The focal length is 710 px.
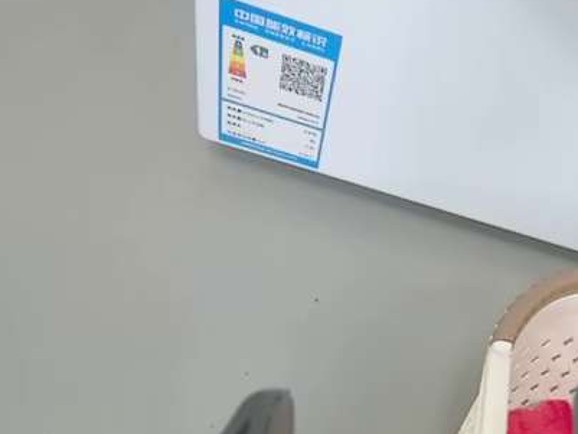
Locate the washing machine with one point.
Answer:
(535, 95)

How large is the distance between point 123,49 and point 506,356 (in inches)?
15.47

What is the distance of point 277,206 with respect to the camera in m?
0.505

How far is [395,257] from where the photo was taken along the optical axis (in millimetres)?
490

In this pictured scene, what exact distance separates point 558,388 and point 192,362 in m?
0.217

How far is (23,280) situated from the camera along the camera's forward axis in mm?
459

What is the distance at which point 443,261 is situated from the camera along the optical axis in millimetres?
490

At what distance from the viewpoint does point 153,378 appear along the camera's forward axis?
427 millimetres

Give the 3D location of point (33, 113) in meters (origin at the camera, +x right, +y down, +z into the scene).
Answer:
(-0.164, -0.065, 0.531)

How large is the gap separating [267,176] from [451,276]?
14.4cm

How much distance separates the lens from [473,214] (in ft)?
1.519

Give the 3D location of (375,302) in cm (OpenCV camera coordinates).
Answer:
(5.6, 5.5, 46.8)

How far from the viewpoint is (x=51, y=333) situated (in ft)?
1.439

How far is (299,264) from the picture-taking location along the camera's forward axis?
0.481 meters

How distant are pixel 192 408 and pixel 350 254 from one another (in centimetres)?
14.8
